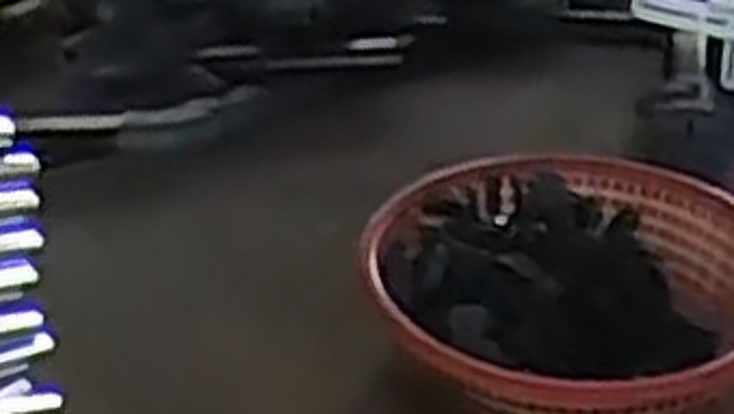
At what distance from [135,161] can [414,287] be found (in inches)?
13.03

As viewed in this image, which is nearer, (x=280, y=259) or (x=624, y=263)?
(x=624, y=263)

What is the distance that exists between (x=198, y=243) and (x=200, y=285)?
0.123 feet

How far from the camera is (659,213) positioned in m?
1.149

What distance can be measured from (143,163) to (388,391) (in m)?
0.399

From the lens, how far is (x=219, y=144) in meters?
1.300

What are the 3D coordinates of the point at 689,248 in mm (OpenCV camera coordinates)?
(248, 31, 1140)

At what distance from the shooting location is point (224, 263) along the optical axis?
131.8 centimetres

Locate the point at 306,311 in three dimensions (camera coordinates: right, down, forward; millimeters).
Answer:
(-55, 94, 1331)

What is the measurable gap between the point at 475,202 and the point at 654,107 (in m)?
0.353

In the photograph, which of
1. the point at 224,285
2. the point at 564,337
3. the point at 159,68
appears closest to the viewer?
the point at 564,337

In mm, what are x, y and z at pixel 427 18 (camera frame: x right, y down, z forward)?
(61, -191, 1483)

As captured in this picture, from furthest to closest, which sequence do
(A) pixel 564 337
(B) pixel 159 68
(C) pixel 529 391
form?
(B) pixel 159 68
(A) pixel 564 337
(C) pixel 529 391

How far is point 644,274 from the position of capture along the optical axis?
115.7 centimetres

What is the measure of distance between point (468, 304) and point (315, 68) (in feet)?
1.455

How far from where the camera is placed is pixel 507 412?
960mm

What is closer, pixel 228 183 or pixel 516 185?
pixel 516 185

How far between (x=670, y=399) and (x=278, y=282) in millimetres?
476

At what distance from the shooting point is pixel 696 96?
1.418 metres

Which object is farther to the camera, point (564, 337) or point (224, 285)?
point (224, 285)

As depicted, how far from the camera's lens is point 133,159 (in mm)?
1272

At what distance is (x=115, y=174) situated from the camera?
1257mm

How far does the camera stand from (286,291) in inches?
52.33
